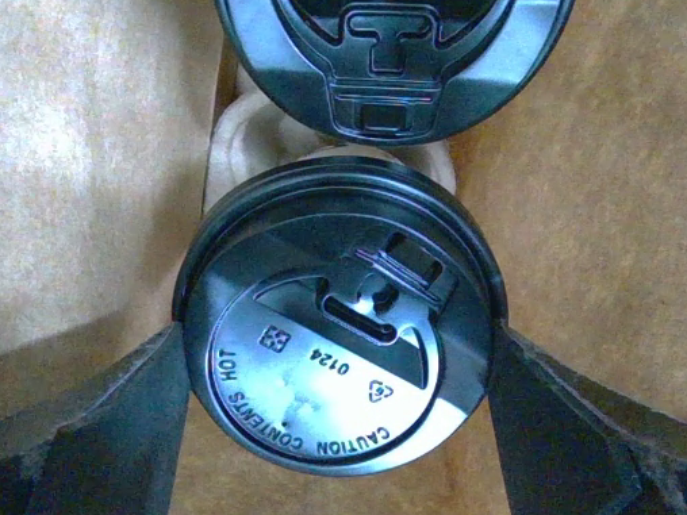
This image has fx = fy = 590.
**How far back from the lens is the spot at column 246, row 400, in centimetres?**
11.7 cm

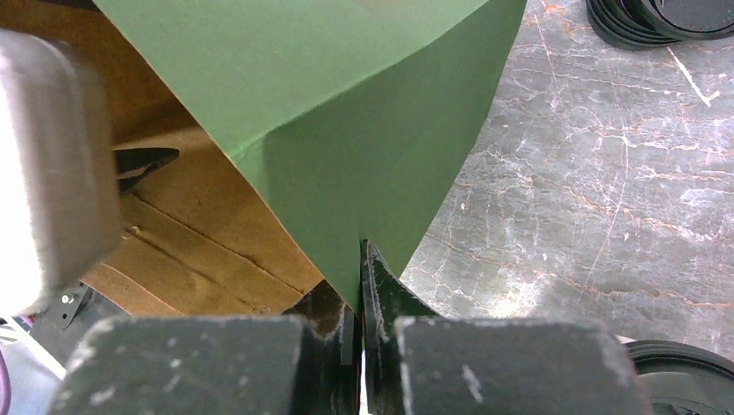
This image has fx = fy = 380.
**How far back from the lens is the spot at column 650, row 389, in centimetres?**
15.9 cm

